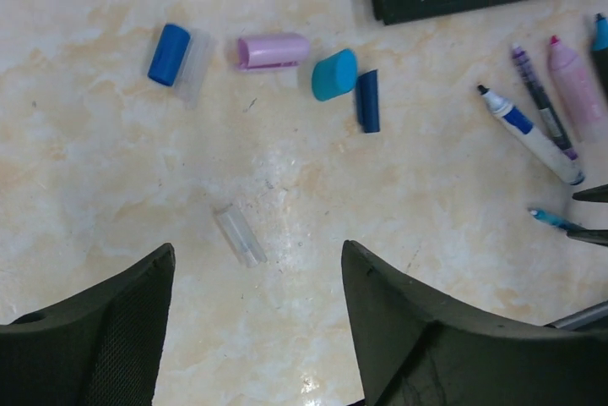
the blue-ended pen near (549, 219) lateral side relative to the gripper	Right
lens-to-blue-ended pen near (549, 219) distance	0.317m
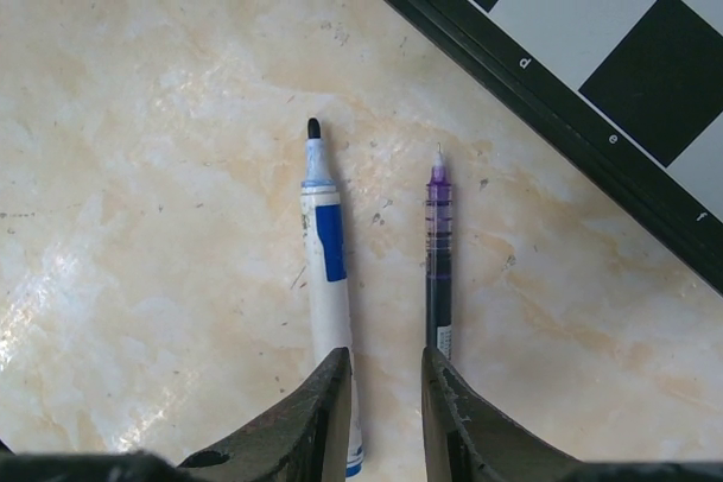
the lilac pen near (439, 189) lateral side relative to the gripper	Right
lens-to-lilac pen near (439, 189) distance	0.184m
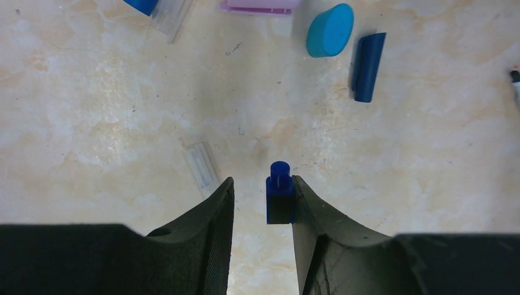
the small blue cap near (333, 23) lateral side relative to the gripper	Right
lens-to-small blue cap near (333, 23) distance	0.132m
